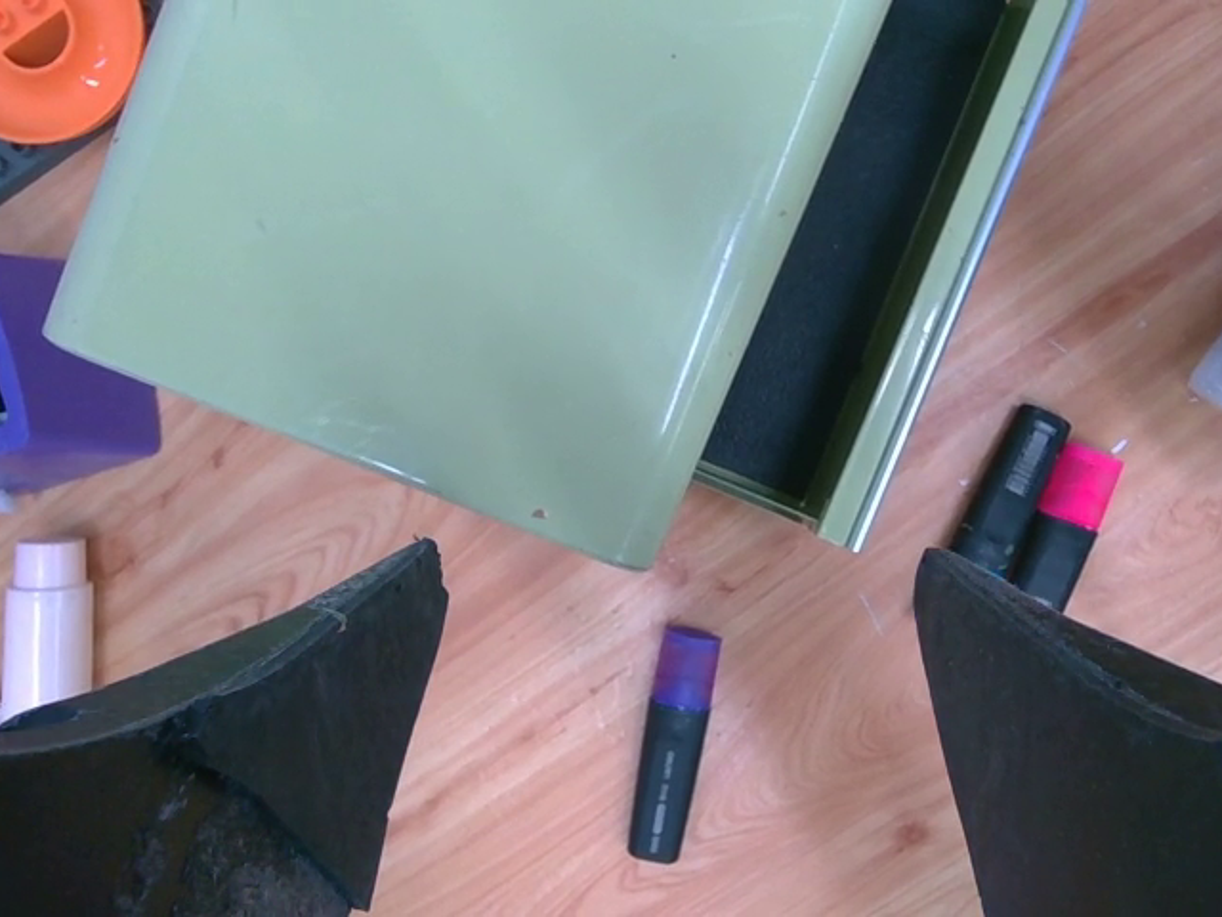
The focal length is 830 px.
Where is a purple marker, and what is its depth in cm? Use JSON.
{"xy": [690, 650], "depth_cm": 35.8}
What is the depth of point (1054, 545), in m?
0.352
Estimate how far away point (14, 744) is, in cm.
6.1
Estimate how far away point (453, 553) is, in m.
0.378
